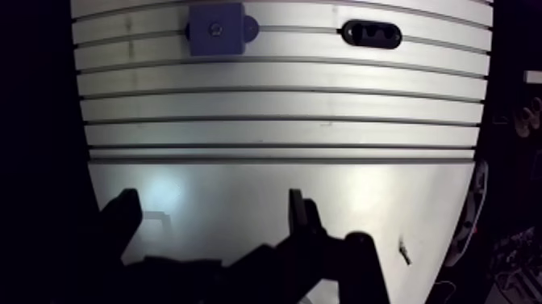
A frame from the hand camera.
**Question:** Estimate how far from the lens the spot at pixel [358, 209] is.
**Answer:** 58.6 centimetres

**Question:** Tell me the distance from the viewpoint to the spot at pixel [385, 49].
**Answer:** 47.4 centimetres

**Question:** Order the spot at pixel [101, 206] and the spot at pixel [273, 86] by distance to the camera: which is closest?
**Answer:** the spot at pixel [273, 86]

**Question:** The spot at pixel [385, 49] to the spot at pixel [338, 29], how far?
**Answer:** 8.9 centimetres

